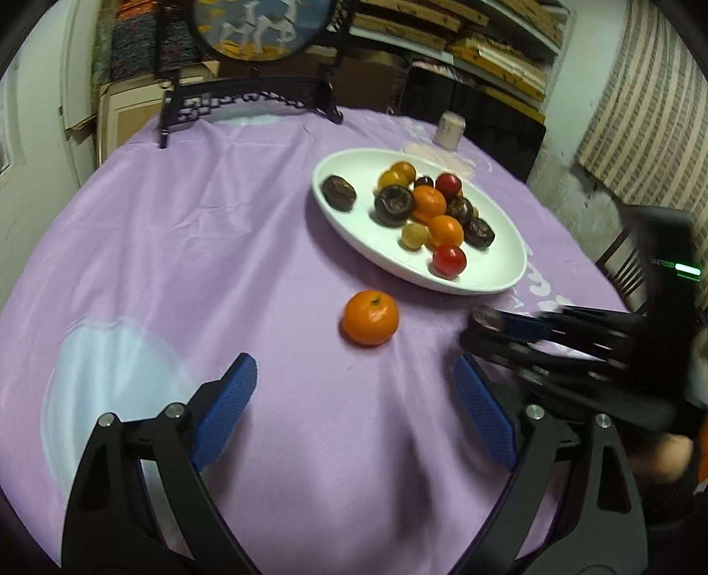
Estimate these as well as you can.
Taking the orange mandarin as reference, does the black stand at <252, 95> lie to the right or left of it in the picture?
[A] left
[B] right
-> [A] left
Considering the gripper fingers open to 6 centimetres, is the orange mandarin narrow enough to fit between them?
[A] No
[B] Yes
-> [B] Yes
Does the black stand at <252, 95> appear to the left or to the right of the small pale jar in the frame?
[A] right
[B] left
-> [B] left
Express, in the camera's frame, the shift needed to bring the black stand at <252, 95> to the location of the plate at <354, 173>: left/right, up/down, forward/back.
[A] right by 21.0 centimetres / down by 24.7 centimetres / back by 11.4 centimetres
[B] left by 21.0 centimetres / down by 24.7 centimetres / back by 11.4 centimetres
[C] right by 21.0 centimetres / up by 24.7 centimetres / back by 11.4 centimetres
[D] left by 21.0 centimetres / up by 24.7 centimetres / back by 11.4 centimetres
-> [A] right by 21.0 centimetres / down by 24.7 centimetres / back by 11.4 centimetres
